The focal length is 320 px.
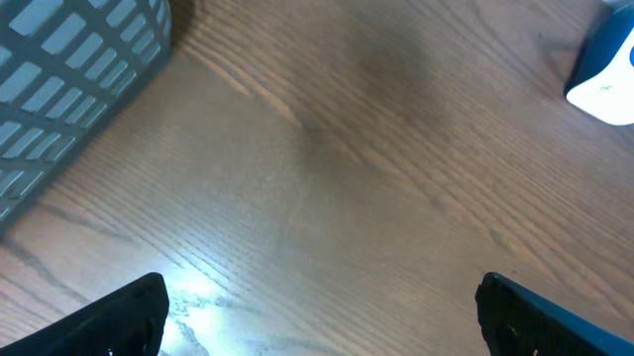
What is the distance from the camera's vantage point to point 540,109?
38.5 cm

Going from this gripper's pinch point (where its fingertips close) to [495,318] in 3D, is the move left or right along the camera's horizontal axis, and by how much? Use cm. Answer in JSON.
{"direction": "right", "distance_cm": 4.9}

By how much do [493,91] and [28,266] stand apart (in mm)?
516

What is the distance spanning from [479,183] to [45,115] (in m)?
0.40

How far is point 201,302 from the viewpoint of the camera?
0.31 m

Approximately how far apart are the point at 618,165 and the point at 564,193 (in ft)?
0.28

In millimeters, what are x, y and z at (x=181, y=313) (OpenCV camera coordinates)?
(-133, 131, 309)

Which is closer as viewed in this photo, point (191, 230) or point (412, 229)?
point (191, 230)

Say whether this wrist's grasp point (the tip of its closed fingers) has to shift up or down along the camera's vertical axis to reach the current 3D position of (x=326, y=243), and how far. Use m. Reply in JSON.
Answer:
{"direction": "down", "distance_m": 0.034}

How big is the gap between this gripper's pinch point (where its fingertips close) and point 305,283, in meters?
0.24

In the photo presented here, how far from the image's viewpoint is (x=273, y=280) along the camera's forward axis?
0.32m

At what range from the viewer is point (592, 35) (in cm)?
40.4

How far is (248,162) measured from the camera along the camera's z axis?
1.082 ft

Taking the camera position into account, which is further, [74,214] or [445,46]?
[445,46]

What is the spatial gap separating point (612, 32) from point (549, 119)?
122 mm

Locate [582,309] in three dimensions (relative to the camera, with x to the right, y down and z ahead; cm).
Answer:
(30.6, 15.2, 37.0)

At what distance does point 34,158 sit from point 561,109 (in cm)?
53.7

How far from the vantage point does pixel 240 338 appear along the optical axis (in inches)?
12.38

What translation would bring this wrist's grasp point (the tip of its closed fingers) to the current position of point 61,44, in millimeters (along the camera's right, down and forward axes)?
(-147, -111, 87)

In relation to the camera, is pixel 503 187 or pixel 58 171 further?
pixel 503 187

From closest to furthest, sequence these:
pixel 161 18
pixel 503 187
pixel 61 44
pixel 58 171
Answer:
pixel 61 44, pixel 161 18, pixel 58 171, pixel 503 187

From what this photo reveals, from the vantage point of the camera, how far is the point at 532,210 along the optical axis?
1.219ft

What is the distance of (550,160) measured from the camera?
381mm

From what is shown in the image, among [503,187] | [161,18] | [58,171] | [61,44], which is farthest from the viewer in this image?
[503,187]

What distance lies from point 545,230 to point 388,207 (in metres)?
0.19

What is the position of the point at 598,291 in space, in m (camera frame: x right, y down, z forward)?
(0.329, 0.133, 0.375)

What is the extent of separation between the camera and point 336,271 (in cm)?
33.3
